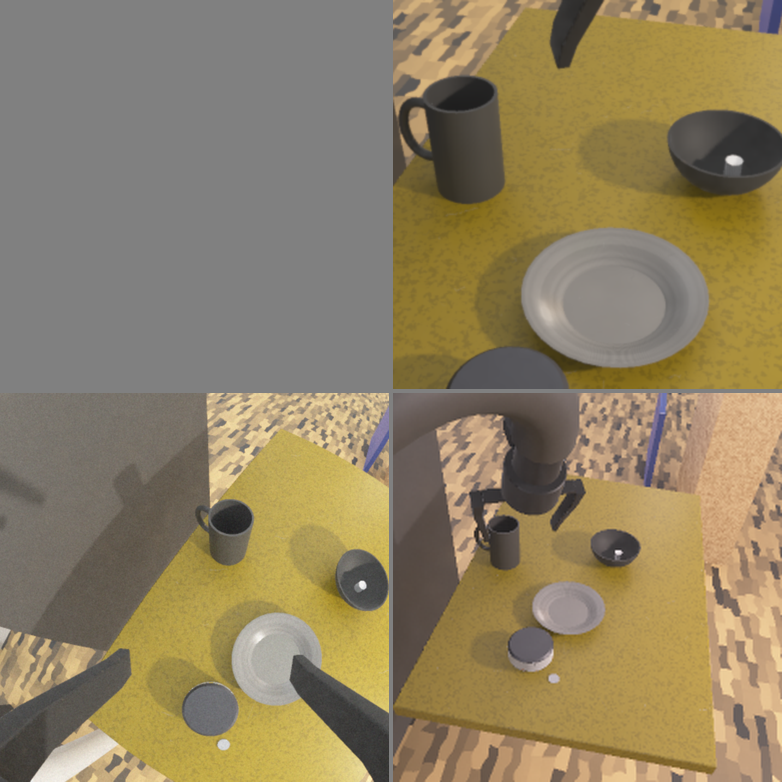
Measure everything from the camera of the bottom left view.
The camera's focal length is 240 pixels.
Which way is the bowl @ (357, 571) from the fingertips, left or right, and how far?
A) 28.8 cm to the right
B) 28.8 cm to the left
A) 28.8 cm to the right
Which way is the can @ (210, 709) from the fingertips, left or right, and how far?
0.3 cm to the left
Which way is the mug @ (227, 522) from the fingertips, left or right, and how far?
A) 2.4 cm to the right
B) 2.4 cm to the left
A) 2.4 cm to the right
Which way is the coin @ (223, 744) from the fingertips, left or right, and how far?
1.8 cm to the right
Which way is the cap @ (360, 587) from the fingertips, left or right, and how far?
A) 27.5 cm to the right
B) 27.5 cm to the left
A) 27.5 cm to the right
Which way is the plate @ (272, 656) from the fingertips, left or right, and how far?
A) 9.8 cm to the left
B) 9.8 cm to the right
B) 9.8 cm to the right
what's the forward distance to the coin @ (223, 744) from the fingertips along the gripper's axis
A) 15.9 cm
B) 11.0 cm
A) 15.9 cm
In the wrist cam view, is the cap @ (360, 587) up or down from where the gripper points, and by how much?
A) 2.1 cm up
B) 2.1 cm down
A) 2.1 cm up
